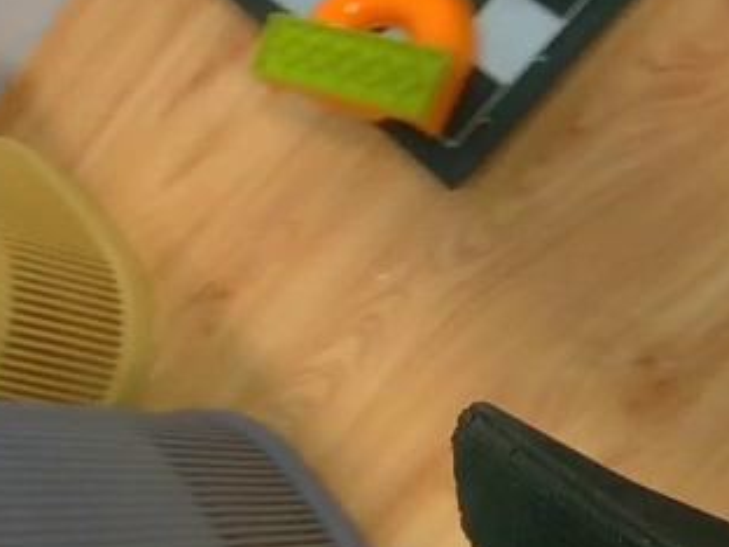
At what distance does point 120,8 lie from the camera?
24.63 inches

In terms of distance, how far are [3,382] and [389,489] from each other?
19.3 centimetres

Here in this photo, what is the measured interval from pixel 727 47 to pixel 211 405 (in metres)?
0.293

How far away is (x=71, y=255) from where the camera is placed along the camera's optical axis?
0.529m

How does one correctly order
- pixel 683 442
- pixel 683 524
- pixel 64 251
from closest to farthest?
pixel 683 524, pixel 683 442, pixel 64 251

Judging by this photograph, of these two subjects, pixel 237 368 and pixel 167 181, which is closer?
pixel 237 368

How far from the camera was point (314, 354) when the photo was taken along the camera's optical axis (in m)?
0.515

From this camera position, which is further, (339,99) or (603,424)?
(339,99)

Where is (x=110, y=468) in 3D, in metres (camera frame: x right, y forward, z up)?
(-0.098, 0.378, -0.075)

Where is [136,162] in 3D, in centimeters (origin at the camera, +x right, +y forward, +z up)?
(-13.7, 59.3, 6.7)

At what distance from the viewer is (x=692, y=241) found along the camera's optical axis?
0.453 meters

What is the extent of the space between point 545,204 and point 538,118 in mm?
42

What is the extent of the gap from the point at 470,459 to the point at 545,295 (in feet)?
1.085

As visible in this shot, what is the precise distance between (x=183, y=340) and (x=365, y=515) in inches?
5.59

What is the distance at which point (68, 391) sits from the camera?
1.679ft

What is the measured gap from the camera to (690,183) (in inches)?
18.06

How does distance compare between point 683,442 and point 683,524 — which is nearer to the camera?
point 683,524

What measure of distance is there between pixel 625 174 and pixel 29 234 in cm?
28.9

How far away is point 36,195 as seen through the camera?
554 mm

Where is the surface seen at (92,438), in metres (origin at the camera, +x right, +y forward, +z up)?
(-0.108, 0.386, -0.065)

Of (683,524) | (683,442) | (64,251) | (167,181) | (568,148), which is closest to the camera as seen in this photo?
(683,524)

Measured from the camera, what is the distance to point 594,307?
18.26 inches

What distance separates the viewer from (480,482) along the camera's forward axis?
0.476ft
